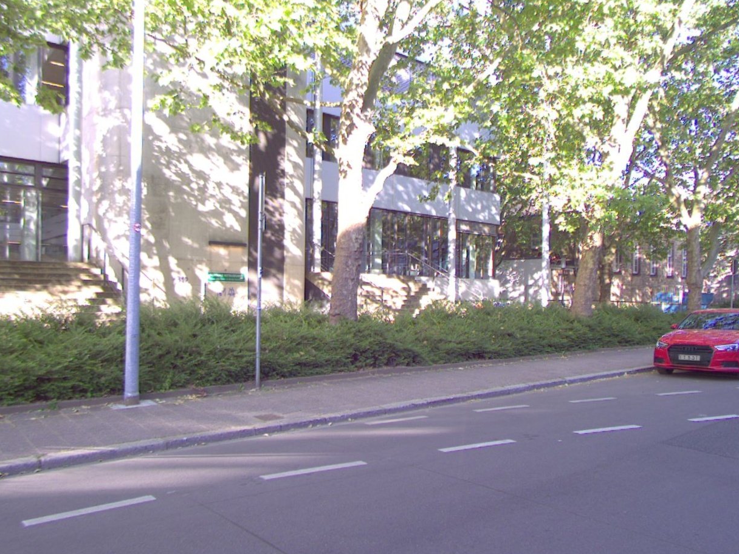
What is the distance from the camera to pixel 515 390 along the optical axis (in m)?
10.5

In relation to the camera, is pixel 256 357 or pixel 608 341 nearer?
pixel 256 357

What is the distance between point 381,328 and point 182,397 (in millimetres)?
4284

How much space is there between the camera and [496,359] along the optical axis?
531 inches

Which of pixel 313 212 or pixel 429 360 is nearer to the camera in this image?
pixel 429 360

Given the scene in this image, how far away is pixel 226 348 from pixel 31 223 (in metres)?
13.8

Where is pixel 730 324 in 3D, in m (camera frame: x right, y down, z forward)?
(8.74, 1.13, 15.07)

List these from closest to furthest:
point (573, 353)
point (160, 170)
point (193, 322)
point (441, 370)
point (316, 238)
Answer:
point (193, 322) < point (441, 370) < point (573, 353) < point (160, 170) < point (316, 238)

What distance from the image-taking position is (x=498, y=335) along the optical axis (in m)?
14.4

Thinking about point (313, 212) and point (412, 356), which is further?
point (313, 212)

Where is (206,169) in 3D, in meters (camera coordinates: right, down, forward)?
(-4.79, -3.01, 17.53)

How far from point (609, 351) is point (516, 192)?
91.8 ft

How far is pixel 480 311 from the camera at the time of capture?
51.9ft

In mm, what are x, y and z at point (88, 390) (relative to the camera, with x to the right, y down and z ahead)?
(-3705, 1440, 7744)

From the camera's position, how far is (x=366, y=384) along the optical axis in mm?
9802

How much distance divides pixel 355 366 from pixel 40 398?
5.11 m

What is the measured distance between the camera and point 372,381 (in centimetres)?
1004

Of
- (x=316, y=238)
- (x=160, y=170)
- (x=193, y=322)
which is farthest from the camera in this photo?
(x=316, y=238)

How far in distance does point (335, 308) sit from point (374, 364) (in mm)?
1247

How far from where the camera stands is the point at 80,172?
16049 millimetres

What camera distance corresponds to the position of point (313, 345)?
10.6 meters

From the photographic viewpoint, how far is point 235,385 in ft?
29.7

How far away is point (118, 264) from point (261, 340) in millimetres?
8616
